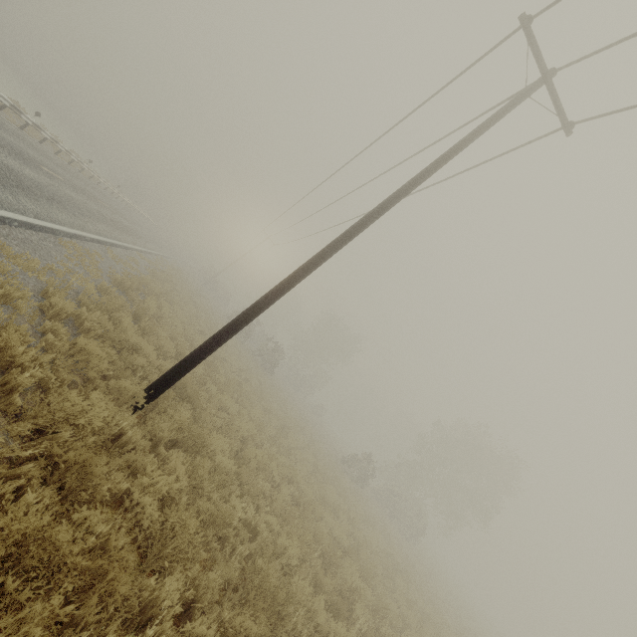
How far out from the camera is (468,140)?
23.9 ft

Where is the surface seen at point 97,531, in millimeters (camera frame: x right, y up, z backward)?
(-2508, -2418, -3607)

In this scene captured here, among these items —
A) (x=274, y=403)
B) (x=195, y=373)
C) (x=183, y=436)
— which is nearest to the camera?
(x=183, y=436)

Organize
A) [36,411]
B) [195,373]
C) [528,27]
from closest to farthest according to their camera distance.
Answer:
[36,411] < [528,27] < [195,373]

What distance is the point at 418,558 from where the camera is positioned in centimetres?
2448

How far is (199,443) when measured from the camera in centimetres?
679

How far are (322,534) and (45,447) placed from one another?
24.5ft

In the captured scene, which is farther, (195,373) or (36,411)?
(195,373)

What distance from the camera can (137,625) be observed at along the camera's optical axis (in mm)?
3371

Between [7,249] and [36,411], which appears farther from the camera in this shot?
[7,249]

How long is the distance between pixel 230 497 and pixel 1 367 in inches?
192

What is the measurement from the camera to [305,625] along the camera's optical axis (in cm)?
572

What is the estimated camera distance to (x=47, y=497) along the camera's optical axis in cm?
326

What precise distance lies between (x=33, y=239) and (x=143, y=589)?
8.49 m

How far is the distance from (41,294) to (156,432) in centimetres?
360

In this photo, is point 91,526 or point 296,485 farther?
point 296,485

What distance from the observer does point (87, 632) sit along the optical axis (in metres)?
2.70

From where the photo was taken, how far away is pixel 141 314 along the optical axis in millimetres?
9641

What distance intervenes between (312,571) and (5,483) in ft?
21.3

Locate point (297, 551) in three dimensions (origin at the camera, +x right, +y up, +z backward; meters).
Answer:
(-0.45, -4.86, -6.63)
